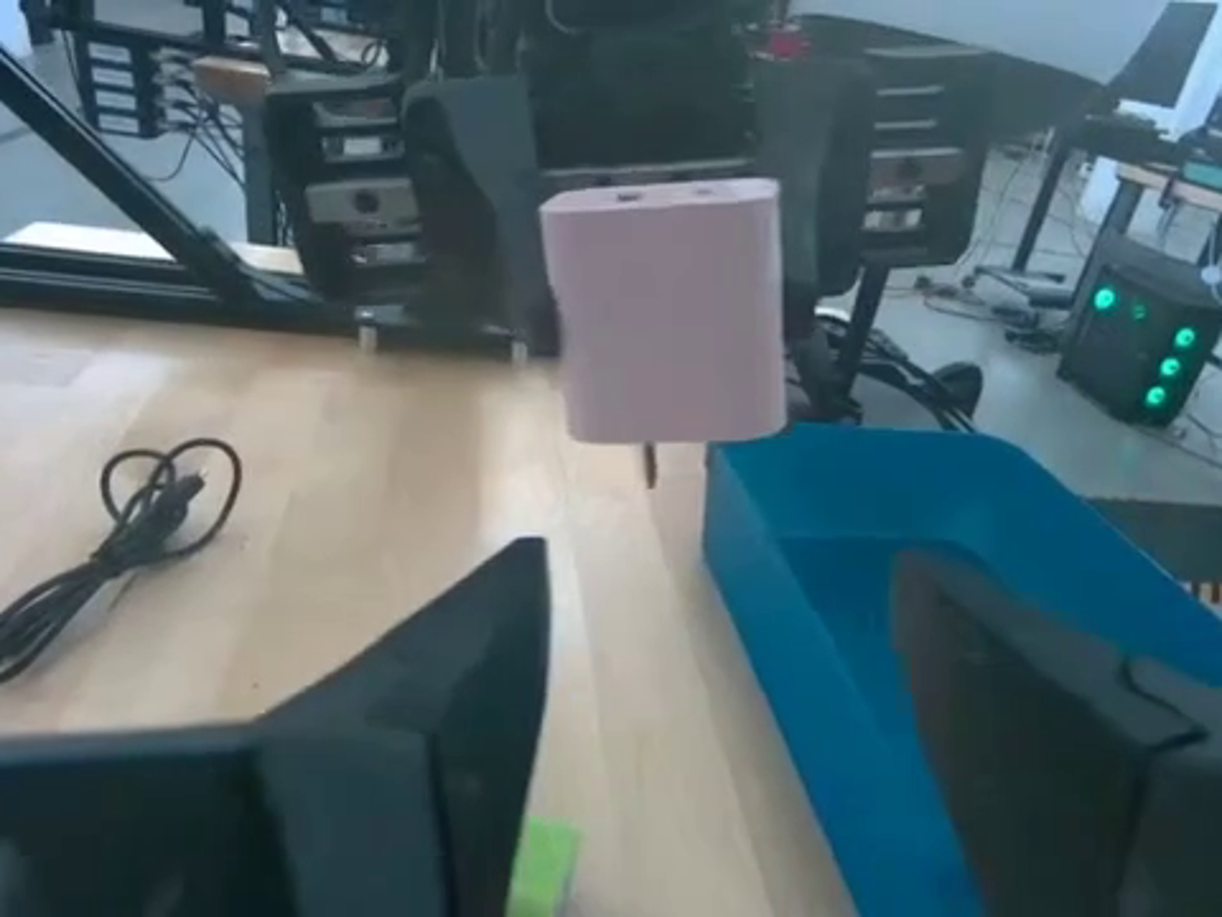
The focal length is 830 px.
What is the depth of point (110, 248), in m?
0.651
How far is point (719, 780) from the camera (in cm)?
31.1
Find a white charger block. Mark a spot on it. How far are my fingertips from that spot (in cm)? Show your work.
Where the fingertips would meet: pixel (752, 592), depth ~ 10.9 cm
White charger block: pixel (663, 250), depth ~ 13.9 cm
Forward = object depth - fingertip depth = 13.9 - 10.9 = 3.0 cm
Right of the fingertips ~ -1.2 cm
Down from the fingertips ~ -5.2 cm
Total distance = sqrt(forward**2 + right**2 + down**2) = sqrt(3.0**2 + (-1.2)**2 + (-5.2)**2) = 6.1 cm
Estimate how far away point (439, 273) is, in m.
0.214
